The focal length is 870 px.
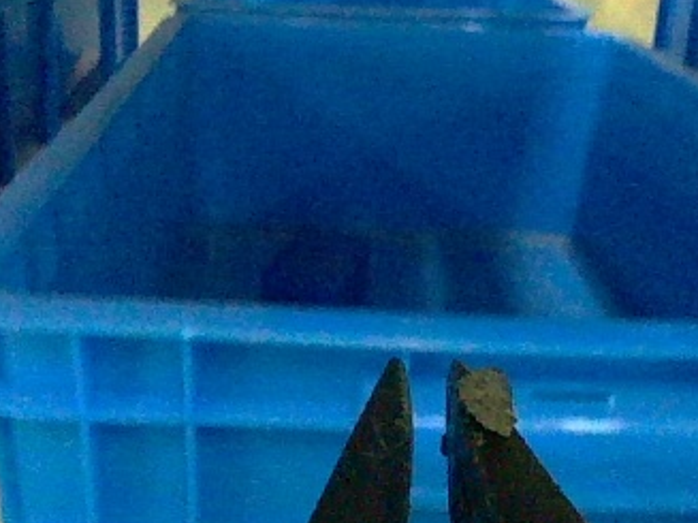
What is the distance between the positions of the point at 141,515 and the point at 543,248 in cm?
44.8

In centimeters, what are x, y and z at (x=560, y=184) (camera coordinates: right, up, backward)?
(15.4, 5.6, -62.7)

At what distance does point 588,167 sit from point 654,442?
0.43 meters

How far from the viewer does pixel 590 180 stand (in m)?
0.61

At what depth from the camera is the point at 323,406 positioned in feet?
0.71

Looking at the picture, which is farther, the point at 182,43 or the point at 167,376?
the point at 182,43

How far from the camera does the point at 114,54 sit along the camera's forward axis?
92.4cm

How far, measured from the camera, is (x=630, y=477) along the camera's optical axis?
214 millimetres

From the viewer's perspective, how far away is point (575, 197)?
63.0 cm

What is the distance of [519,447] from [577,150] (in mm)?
556

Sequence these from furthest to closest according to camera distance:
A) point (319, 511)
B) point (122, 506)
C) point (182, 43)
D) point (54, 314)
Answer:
point (182, 43), point (122, 506), point (54, 314), point (319, 511)

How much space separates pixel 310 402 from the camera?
216 mm

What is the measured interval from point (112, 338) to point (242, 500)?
0.06 m

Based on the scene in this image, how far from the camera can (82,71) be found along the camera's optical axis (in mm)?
851

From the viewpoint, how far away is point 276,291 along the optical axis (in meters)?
0.56

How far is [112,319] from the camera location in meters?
0.20

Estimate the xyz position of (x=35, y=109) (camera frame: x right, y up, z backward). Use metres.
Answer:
(-0.263, 0.128, -0.719)

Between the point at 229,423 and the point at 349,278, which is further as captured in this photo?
the point at 349,278

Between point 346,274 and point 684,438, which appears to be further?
point 346,274

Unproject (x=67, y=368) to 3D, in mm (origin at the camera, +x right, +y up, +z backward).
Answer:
(-68, -26, -212)

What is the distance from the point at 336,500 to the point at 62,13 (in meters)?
0.77

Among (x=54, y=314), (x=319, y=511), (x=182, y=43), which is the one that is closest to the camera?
(x=319, y=511)
